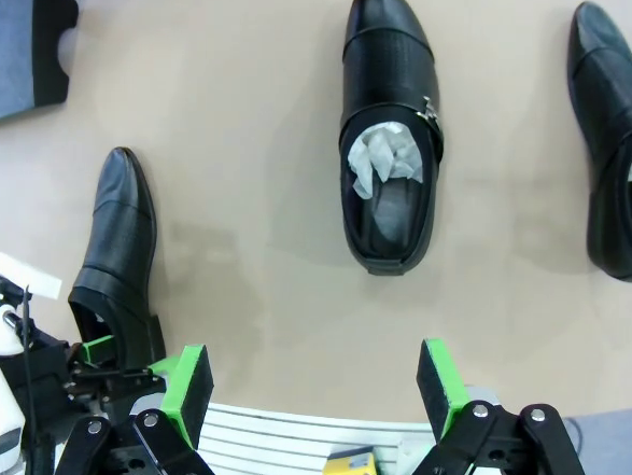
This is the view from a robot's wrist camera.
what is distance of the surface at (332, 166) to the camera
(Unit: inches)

14.7 in

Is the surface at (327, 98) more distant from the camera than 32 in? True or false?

false

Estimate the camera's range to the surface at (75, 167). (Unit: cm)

44.8 cm

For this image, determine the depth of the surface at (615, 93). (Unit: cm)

25.2 cm

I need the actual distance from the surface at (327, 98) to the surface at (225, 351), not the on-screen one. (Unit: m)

0.290 m

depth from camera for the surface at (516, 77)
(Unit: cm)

32.6 cm

